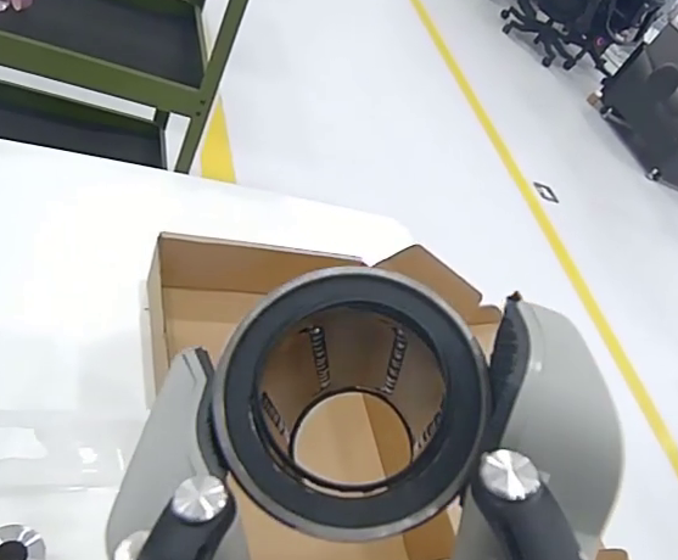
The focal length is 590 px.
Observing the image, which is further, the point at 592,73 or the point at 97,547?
the point at 592,73

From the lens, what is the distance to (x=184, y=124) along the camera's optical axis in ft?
5.15

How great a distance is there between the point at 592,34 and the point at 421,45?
161.6 cm

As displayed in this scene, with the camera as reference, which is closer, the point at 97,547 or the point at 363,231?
the point at 97,547

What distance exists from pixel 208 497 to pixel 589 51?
4438mm

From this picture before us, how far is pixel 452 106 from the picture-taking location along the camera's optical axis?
256.9 centimetres

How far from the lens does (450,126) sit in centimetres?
244.9

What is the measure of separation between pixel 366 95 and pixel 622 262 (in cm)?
123.1

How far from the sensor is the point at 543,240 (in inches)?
84.92

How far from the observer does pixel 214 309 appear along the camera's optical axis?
1.905ft

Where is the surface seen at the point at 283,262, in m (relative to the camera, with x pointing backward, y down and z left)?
(-0.591, -0.017, 0.058)

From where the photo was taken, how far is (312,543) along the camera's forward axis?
46.0 centimetres

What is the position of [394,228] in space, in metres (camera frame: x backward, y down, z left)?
(-0.790, -0.069, -0.072)

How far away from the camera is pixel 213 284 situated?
1.938 feet

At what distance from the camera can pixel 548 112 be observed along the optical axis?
3057 mm

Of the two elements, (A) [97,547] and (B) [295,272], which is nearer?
(A) [97,547]

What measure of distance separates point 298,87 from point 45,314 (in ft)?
5.81

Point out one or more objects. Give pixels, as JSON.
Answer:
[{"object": "sleeve", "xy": [346, 341]}]
